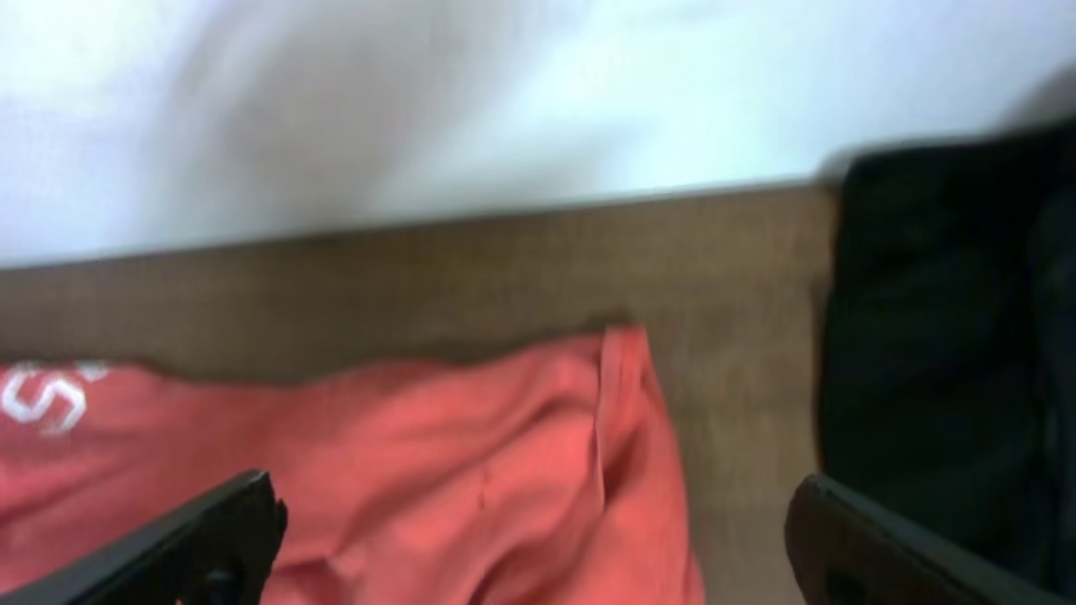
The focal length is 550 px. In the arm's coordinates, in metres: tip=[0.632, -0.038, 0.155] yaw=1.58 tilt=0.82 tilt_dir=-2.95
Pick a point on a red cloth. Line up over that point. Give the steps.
Red cloth: at (479, 481)
Where the gripper would land: (600, 509)
Offset right in the picture ≈ -0.050 m
Offset up in the picture ≈ 0.010 m
Picture right, in the arm's axes = (cos(yaw), sin(yaw)) = (cos(1.58), sin(1.58)) = (-0.009, 1.000)
Picture up, in the arm's axes = (-sin(yaw), cos(yaw)) = (-1.000, -0.009)
Move = offset right × picture right + offset up × picture up = -0.050 × (-0.009, 1.000) + 0.010 × (-1.000, -0.009) = (-0.010, -0.050) m
Target = tip + move = (0.632, -0.038) + (-0.010, -0.050) = (0.622, -0.088) m
Distance to move = √((-0.010)² + (-0.050)²) = 0.051 m
Lined up before the move (within 0.02 m)? 0.051 ≥ 0.02, so no
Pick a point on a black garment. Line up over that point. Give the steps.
Black garment: at (947, 395)
Where the gripper would land: (600, 509)
Offset right in the picture ≈ 0.137 m
Offset up in the picture ≈ 0.041 m
Picture right, in the arm's axes = (cos(yaw), sin(yaw)) = (cos(1.58), sin(1.58)) = (-0.009, 1.000)
Picture up, in the arm's axes = (-sin(yaw), cos(yaw)) = (-1.000, -0.009)
Move = offset right × picture right + offset up × picture up = 0.137 × (-0.009, 1.000) + 0.041 × (-1.000, -0.009) = (-0.042, 0.137) m
Target = tip + move = (0.632, -0.038) + (-0.042, 0.137) = (0.590, 0.099) m
Distance to move = √((-0.042)² + 0.137²) = 0.143 m
Lined up before the move (within 0.02 m)? 0.143 ≥ 0.02, so no
